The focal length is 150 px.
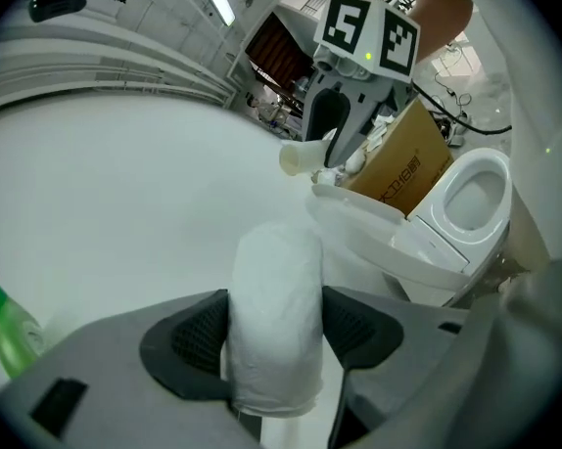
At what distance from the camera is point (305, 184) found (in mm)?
1034

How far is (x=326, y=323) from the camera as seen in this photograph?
0.078 meters

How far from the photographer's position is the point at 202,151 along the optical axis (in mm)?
523

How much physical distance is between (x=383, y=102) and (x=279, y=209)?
45.0 centimetres

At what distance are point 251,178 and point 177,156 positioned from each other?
0.293 m

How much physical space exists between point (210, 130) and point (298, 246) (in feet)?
3.410

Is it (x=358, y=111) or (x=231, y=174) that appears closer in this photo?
(x=358, y=111)

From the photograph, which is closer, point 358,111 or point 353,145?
point 358,111

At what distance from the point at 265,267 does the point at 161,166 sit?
44.4 cm

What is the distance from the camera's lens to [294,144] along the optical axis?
15.5 centimetres

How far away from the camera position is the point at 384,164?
0.634 meters

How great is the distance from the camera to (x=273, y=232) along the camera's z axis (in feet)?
0.308

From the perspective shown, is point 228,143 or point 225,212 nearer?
point 225,212

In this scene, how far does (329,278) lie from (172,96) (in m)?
2.354

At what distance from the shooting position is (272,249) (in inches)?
3.39

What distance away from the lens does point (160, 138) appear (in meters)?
0.409

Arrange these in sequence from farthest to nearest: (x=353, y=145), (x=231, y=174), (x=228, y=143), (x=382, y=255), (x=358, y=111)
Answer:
1. (x=228, y=143)
2. (x=231, y=174)
3. (x=382, y=255)
4. (x=353, y=145)
5. (x=358, y=111)

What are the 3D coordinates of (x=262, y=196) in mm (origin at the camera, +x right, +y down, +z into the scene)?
(-67, -105, 534)

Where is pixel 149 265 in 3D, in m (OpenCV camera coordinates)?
(-0.197, 0.065, 0.172)

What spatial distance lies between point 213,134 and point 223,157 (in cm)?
35.6

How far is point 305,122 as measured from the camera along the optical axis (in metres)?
0.186

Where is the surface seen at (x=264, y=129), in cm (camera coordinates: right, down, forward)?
(-32.3, -198.7, 271.7)

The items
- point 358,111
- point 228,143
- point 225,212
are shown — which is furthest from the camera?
point 228,143
